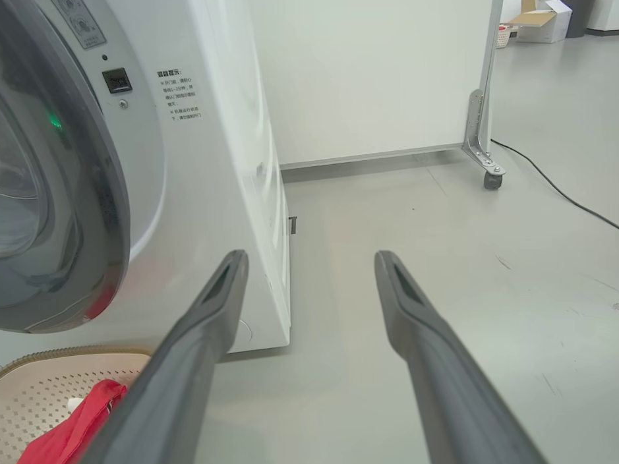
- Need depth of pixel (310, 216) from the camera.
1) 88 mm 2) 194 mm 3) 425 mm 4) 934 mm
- 4) 934 mm
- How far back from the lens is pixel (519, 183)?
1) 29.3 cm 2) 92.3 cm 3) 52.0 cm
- 2) 92.3 cm
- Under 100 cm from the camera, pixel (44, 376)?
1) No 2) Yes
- 2) Yes
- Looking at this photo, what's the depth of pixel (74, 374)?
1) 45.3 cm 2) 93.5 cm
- 1) 45.3 cm
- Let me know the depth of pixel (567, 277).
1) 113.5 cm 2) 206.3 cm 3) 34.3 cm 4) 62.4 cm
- 4) 62.4 cm
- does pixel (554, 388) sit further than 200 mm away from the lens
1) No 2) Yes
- 2) Yes
